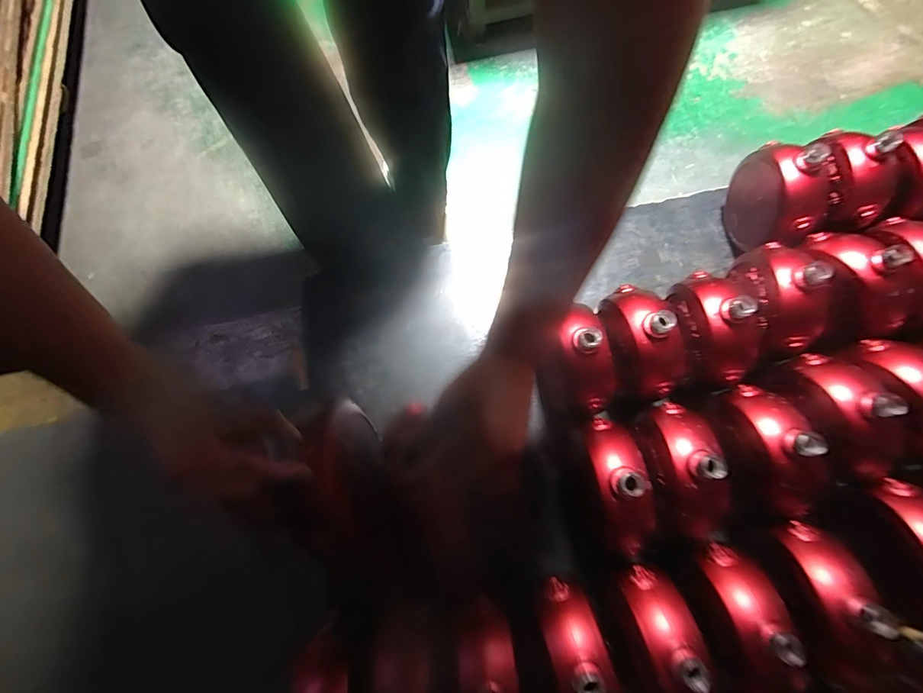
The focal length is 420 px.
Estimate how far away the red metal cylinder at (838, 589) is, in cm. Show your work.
Edge pixels: (802, 521), (883, 640)
Physical span: about 13.4 cm
Span in pixels = sqrt((883 - 802)^2 + (640 - 521)^2) = 144 px
Depth = focal length * physical span / span in pixels = 420 * 13.4 / 144 = 39.1 cm
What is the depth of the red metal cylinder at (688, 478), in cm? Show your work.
Edge pixels: (665, 400), (713, 539)
Physical span: about 15.2 cm
Span in pixels = sqrt((713 - 665)^2 + (539 - 400)^2) = 147 px
Depth = focal length * physical span / span in pixels = 420 * 15.2 / 147 = 43.4 cm
